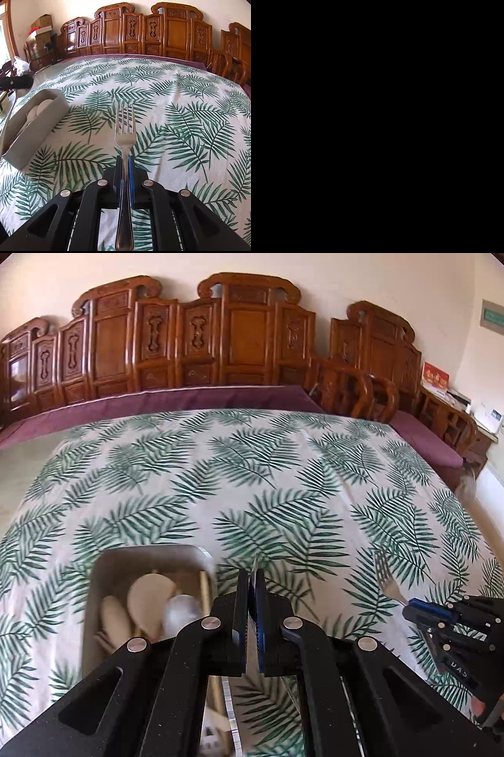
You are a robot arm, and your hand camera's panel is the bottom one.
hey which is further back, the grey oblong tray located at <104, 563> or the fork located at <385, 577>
The more distant is the fork.
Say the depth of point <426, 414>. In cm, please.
115.1 cm.
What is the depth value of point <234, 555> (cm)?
Maybe 28.0 cm.
